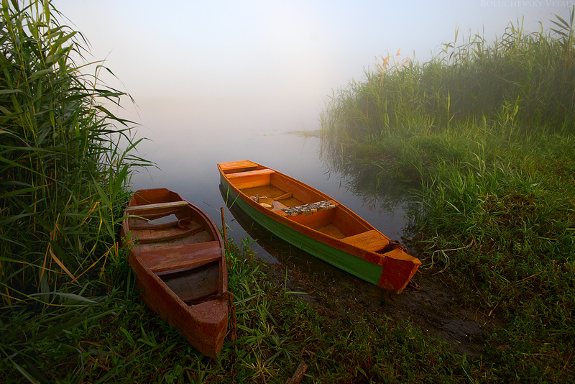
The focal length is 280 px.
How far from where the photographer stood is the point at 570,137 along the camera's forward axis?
20.8 feet

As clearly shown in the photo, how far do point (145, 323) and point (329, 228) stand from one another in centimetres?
327

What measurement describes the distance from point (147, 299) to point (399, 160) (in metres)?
7.17

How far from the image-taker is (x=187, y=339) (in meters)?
2.47

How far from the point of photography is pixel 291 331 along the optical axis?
2873mm

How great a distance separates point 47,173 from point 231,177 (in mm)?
4203

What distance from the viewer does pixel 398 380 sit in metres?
2.37

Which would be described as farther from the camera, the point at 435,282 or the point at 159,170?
the point at 159,170

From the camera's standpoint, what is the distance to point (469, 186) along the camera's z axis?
4801mm

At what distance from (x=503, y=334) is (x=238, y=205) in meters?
4.91

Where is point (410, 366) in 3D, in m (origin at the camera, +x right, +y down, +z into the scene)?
(1.06, 1.51, 2.47)

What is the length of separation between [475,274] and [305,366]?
8.60 ft

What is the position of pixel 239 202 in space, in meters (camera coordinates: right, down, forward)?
(-1.04, 0.23, 6.22)

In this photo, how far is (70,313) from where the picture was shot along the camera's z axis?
7.49 feet

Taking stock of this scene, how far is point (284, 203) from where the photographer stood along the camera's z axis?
6.19 metres

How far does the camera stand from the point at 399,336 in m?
2.82

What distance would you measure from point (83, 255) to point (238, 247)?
7.30ft

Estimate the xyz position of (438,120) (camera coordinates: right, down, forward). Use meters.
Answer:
(4.84, -2.30, 9.14)

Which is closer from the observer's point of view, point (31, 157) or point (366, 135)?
point (31, 157)

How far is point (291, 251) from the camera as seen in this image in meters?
4.77

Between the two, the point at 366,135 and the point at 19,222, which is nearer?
the point at 19,222

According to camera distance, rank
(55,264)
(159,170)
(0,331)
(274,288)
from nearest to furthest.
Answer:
(0,331) < (55,264) < (274,288) < (159,170)

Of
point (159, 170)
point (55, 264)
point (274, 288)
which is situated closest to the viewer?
point (55, 264)
